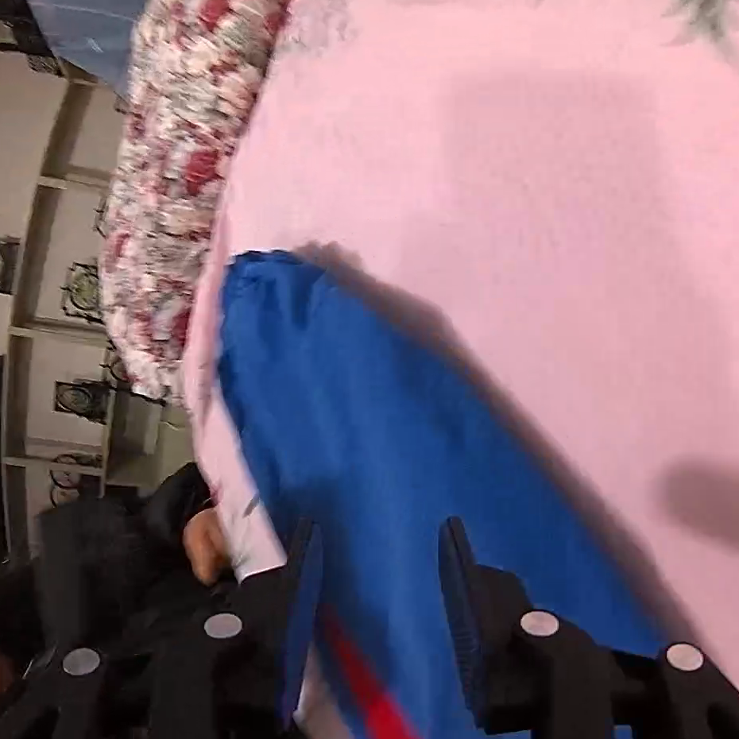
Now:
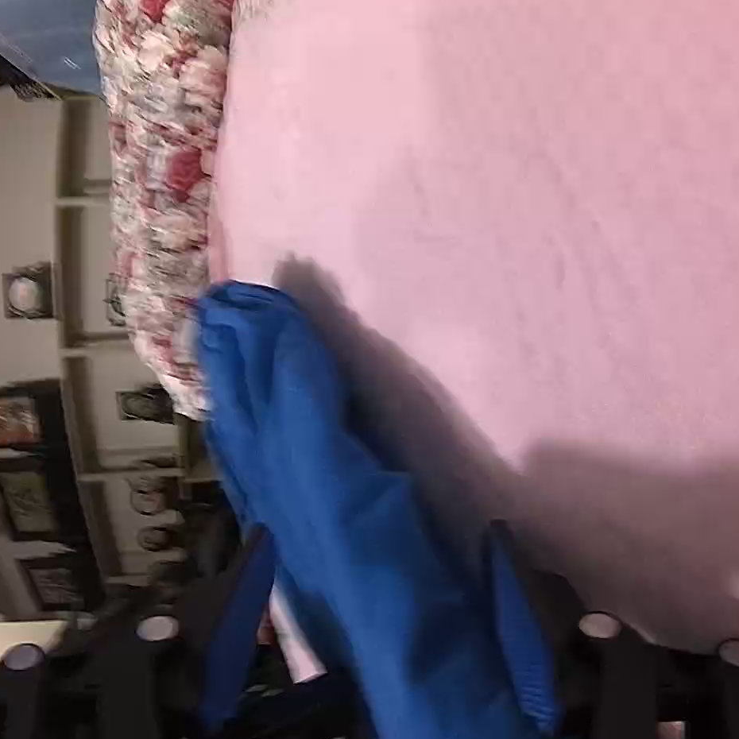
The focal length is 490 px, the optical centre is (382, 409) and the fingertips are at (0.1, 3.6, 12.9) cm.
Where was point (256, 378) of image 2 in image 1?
[291, 314]
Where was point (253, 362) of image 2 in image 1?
[288, 302]
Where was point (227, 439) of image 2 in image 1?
[242, 380]
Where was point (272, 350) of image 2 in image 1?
[307, 295]
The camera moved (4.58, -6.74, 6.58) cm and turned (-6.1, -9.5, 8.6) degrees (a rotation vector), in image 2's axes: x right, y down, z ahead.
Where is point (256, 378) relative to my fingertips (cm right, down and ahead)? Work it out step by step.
Match in image 1: (291, 314)
Lens distortion: small
With the camera's turn undone = (291, 314) rotated by (6.1, 9.5, -8.6) degrees = (355, 270)
Disparity in y = 270 − 378 = -108 px
Pixels from centre = 270 − 409 = -139 px
Depth = (focal length × move down − pixels from centre × move ahead) ÷ disparity = (490 × (-6.74) − (-139) × 6.58) ÷ (-108) = (-3302.6 − (-914.62)) ÷ (-108) = -2387.98 ÷ (-108) = 22.1 cm
Right of the camera = (x − centre x) × depth ÷ focal length = (256 − 382) × 22.1 ÷ 490 = -5.7 cm
Down from the camera = (y − centre y) × depth ÷ focal length = (378 − 409) × 22.1 ÷ 490 = -1.4 cm
Offset = (right, down, depth) − fingertips = (-5.7, -1.4, 22.1) − (0.1, 3.6, 12.9) = (-5.8, -5.0, 9.2) cm
If I closed now, would that point be between the fingertips? no
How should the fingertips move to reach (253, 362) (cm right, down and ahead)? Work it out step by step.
Match in image 1: (288, 302)
Lens distortion: small
With the camera's turn undone = (288, 302) rotated by (6.1, 9.5, -8.6) degrees = (350, 258)
Disparity in y = 258 − 362 = -104 px
Pixels from centre = 258 − 409 = -151 px
Depth = (focal length × move down − pixels from centre × move ahead) ÷ disparity = (490 × (-6.74) − (-151) × 6.58) ÷ (-104) = (-3302.6 − (-993.58)) ÷ (-104) = -2309.02 ÷ (-104) = 22.2 cm
Right of the camera ≈ -6.0 cm
Down from the camera ≈ -2.2 cm
Offset = (right, down, depth) − fingertips = (-6.0, -2.2, 22.2) − (0.1, 3.6, 12.9) = (-6.1, -5.8, 9.3) cm
If I closed now, would that point be between the fingertips? no
